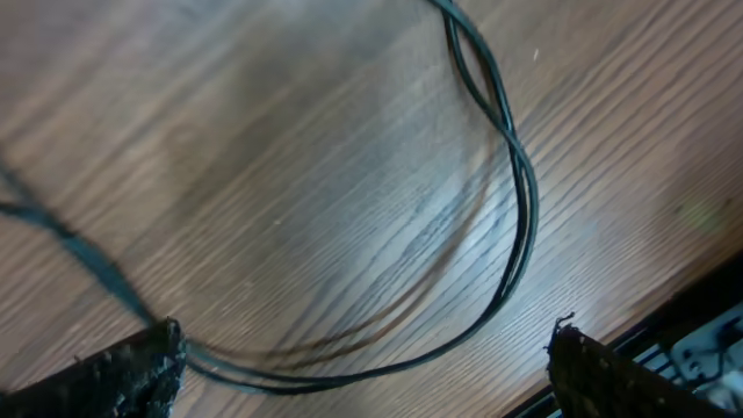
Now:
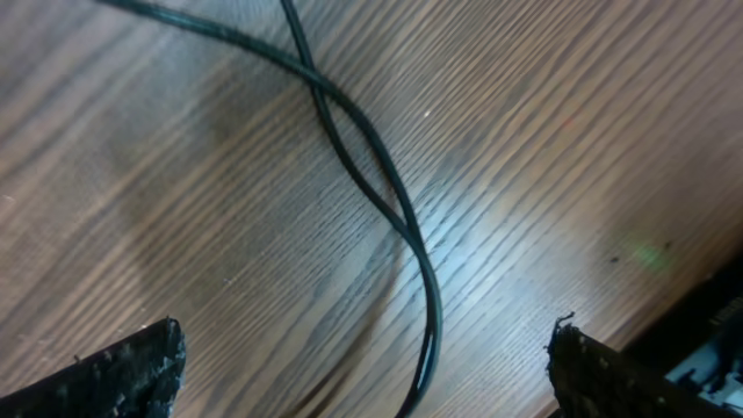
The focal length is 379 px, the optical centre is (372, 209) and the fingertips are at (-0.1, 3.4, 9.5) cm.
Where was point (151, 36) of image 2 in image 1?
out of view
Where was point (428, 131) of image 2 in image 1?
[534, 70]
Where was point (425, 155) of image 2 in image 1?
[528, 92]
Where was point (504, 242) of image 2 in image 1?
[580, 182]
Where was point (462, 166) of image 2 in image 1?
[556, 106]
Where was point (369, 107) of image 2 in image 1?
[490, 42]
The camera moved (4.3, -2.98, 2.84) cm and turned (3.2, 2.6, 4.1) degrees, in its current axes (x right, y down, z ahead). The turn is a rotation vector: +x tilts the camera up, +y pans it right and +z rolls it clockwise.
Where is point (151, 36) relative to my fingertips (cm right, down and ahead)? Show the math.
In image 1: out of view, so can't triangulate
Depth by eye: about 13.1 cm
Right of the camera: about -7.8 cm
Down from the camera: about -6.1 cm
Offset = (right, down, depth) - fingertips = (-7.8, -6.1, 13.1) - (-0.1, 3.4, 9.5) = (-7.7, -9.5, 3.6) cm
Between the fingers? no
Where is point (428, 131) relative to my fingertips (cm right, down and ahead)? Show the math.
In image 1: (534, 70)
Lens distortion: small
With the camera's turn undone = (534, 70) rotated by (-3.2, -2.6, -4.1) degrees = (502, 86)
Shift in x = 502 - 428 = 74 px
Pixels from centre = 502 - 372 = 130 px
Depth = (focal length * move right - pixels from centre * move ahead) / shift = (379 * 4.3 - 130 * 2.84) / 74 = (1629.7 - 369.2) / 74 = 1260.5 / 74 = 17.0 cm
Right of the camera = (x - centre x) * depth / focal length = (428 - 372) * 17.0 / 379 = 2.5 cm
Down from the camera = (y - centre y) * depth / focal length = (131 - 209) * 17.0 / 379 = -3.5 cm
Offset = (right, down, depth) - fingertips = (2.5, -3.5, 17.0) - (-0.1, 3.4, 9.5) = (2.6, -6.9, 7.5) cm
Between the fingers? no
